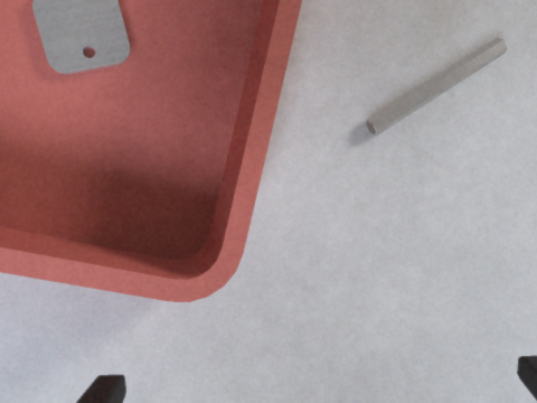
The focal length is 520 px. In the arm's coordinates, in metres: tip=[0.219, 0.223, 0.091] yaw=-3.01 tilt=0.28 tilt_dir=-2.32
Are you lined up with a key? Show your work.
Key: pixel (82, 33)
Where the gripper would land: (251, 290)
Error right in the picture: about -0.054 m
Error up in the picture: about 0.093 m
Picture right, in the arm's axes = (cos(yaw), sin(yaw)) = (cos(-3.01), sin(-3.01)) = (-0.991, -0.131)
Picture up, in the arm's axes = (-sin(yaw), cos(yaw)) = (0.131, -0.991)
Move = error right * picture right + error up * picture up = -0.054 * (-0.991, -0.131) + 0.093 * (0.131, -0.991) = (0.066, -0.085) m
Target = tip + move = (0.219, 0.223) + (0.066, -0.085) = (0.285, 0.138) m
Distance to move = sqrt(0.066^2 + (-0.085)^2) = 0.108 m
Lined up (within 0.02 m)? 0.108 >= 0.02, so no
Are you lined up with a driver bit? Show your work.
Driver bit: pixel (435, 86)
Where the gripper would land: (251, 290)
Error right in the picture: about 0.076 m
Error up in the picture: about 0.076 m
Picture right, in the arm's axes = (cos(yaw), sin(yaw)) = (cos(-3.01), sin(-3.01)) = (-0.991, -0.131)
Picture up, in the arm's axes = (-sin(yaw), cos(yaw)) = (0.131, -0.991)
Move = error right * picture right + error up * picture up = 0.076 * (-0.991, -0.131) + 0.076 * (0.131, -0.991) = (-0.065, -0.085) m
Target = tip + move = (0.219, 0.223) + (-0.065, -0.085) = (0.154, 0.138) m
Distance to move = sqrt((-0.065)^2 + (-0.085)^2) = 0.107 m
Lined up (within 0.02 m)? 0.107 >= 0.02, so no
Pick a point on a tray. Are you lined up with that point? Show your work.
Tray: pixel (102, 143)
Where the gripper would land: (251, 290)
Error right in the picture: about -0.050 m
Error up in the picture: about 0.056 m
Picture right, in the arm's axes = (cos(yaw), sin(yaw)) = (cos(-3.01), sin(-3.01)) = (-0.991, -0.131)
Picture up, in the arm's axes = (-sin(yaw), cos(yaw)) = (0.131, -0.991)
Move = error right * picture right + error up * picture up = -0.050 * (-0.991, -0.131) + 0.056 * (0.131, -0.991) = (0.057, -0.049) m
Target = tip + move = (0.219, 0.223) + (0.057, -0.049) = (0.276, 0.174) m
Distance to move = sqrt(0.057^2 + (-0.049)^2) = 0.075 m
Lined up (within 0.02 m)? 0.075 >= 0.02, so no
